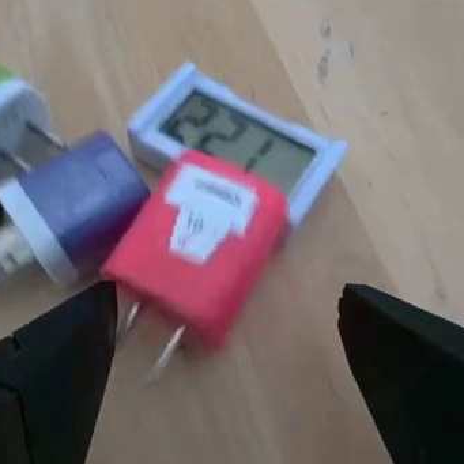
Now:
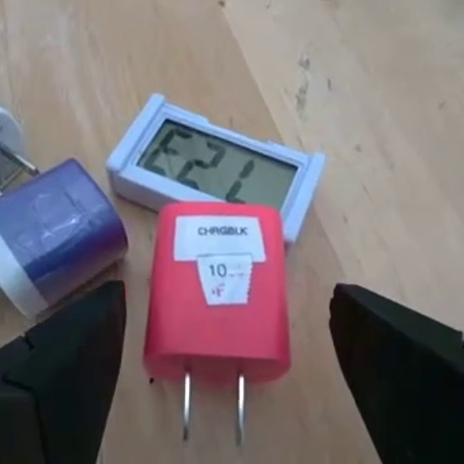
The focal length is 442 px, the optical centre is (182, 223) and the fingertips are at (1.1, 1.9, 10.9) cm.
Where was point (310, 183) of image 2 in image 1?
[326, 169]
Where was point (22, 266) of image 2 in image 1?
[56, 236]
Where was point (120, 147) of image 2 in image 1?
[141, 113]
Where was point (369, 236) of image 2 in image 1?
[394, 200]
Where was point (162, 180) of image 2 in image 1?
[181, 148]
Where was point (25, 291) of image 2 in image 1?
[57, 260]
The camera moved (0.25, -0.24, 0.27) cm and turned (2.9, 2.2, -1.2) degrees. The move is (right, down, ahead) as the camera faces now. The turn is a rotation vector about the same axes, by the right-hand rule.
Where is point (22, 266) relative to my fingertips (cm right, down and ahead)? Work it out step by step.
Match in image 1: (56, 236)
Lens distortion: small
Corrected for the turn = (56, 236) rotated by (-2.9, -2.2, 1.2) degrees = (37, 256)
Shift in x = 37 − 22 = 15 px
Pixels from centre = 37 − 182 = -145 px
Depth = (focal length × move right − pixels from centre × move ahead) ÷ shift = (442 × 0.25 − (-145) × 0.27) ÷ 15 = (110.5 − (-39.15)) ÷ 15 = 149.65 ÷ 15 = 10.0 cm
Right of the camera = (x − centre x) × depth ÷ focal length = (22 − 182) × 10.0 ÷ 442 = -3.6 cm
Down from the camera = (y − centre y) × depth ÷ focal length = (266 − 223) × 10.0 ÷ 442 = 1.0 cm
From the fingertips = (right, down, depth) − fingertips = (-3.6, 1.0, 10.0) − (1.1, 1.9, 10.9) = (-4.7, -0.9, -0.9) cm
Between the fingers? maybe
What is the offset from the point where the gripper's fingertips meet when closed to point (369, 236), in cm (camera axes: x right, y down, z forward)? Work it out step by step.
Match in image 1: (394, 200)
Lens distortion: small
Corrected for the turn = (394, 200) rotated by (-2.9, -2.2, 1.2) degrees = (373, 227)
Shift in y = 227 − 236 = -9 px, too small to triangulate
Depth ≈ 14.3 cm
Right of the camera = (x − centre x) × depth ÷ focal length = (369 − 182) × 14.3 ÷ 442 = 6.0 cm
Down from the camera = (y − centre y) × depth ÷ focal length = (236 − 223) × 14.3 ÷ 442 = 0.4 cm
From the fingertips = (right, down, depth) − fingertips = (6.0, 0.4, 14.3) − (1.1, 1.9, 10.9) = (4.9, -1.5, 3.4) cm
Between the fingers? no
